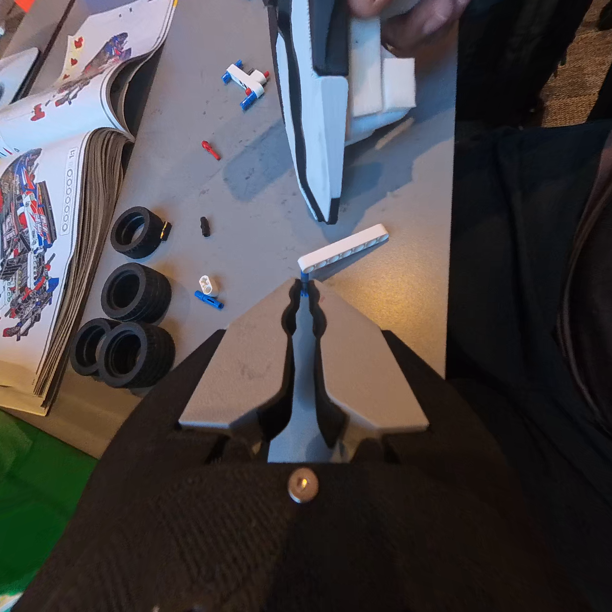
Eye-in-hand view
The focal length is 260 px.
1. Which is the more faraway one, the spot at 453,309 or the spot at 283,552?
the spot at 453,309
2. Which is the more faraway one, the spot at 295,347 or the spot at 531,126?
the spot at 531,126
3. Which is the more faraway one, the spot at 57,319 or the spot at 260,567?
the spot at 57,319
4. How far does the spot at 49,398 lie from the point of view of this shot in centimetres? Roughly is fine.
20 cm
